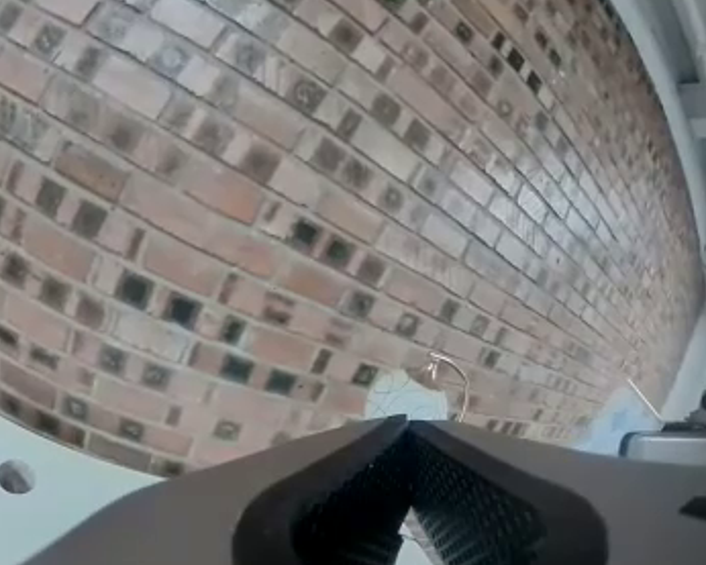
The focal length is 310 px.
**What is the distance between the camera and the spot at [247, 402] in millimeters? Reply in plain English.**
I'd estimate 520 mm.

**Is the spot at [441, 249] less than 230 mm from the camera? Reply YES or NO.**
NO

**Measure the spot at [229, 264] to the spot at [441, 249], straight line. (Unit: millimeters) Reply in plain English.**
Around 372 mm.

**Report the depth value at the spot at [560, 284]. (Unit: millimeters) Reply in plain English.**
Approximately 728 mm.

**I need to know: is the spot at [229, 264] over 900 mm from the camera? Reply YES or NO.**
NO

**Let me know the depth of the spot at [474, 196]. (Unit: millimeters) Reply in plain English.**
It's roughly 560 mm from the lens.

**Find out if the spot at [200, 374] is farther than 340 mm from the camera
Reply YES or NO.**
YES

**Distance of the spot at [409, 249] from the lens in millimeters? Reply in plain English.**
The camera is 542 mm from the spot at [409, 249].

